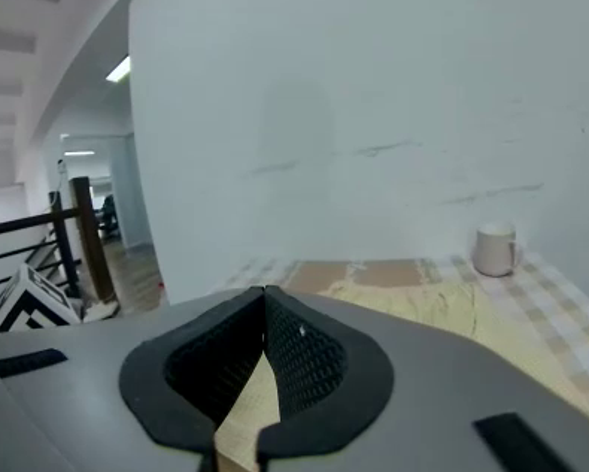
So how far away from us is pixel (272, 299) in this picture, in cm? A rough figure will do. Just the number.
11
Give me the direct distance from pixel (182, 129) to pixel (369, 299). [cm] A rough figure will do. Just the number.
81
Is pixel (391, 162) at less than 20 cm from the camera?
Nope.
